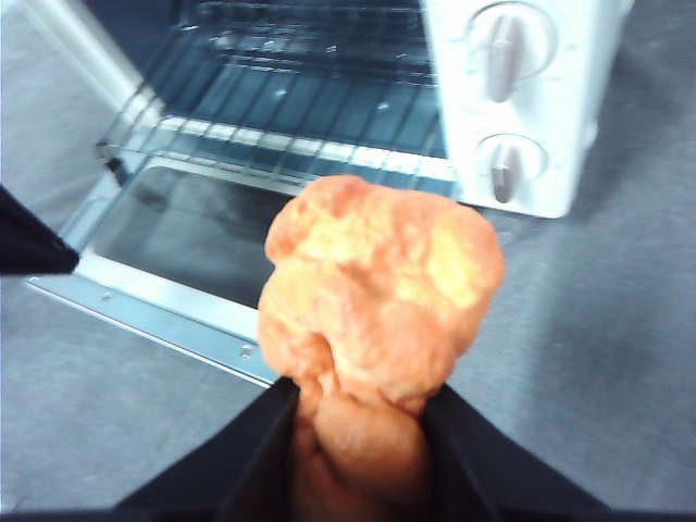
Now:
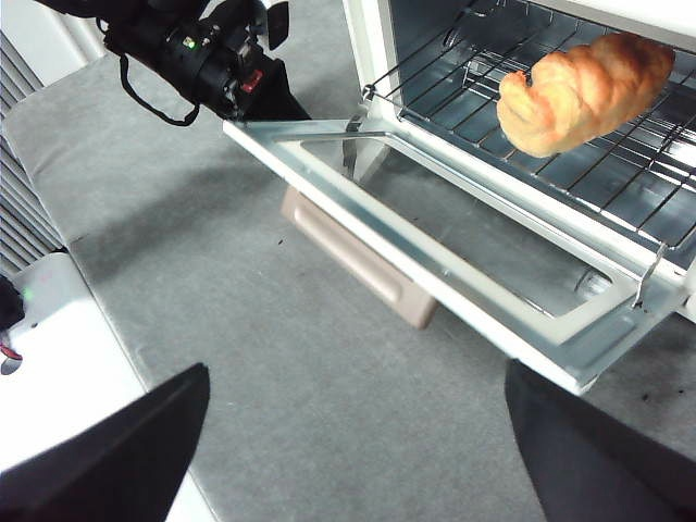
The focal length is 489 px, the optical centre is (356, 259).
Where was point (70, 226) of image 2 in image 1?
out of view
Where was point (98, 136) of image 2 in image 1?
out of view
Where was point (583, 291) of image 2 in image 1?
hidden
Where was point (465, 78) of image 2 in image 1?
[219, 56]
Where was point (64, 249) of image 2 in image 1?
out of view
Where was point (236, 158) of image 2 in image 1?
hidden
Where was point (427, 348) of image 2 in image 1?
hidden
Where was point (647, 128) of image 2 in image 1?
[393, 46]
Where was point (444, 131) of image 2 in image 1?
[212, 114]
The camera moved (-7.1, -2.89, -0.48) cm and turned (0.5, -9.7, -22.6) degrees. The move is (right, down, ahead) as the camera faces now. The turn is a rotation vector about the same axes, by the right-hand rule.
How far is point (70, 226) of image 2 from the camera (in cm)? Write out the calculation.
Match in image 1: out of view, so can't triangulate
Estimated depth ≈ 51.4 cm
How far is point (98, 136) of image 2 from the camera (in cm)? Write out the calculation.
Match in image 1: out of view, so can't triangulate
Estimated depth ≈ 60.3 cm
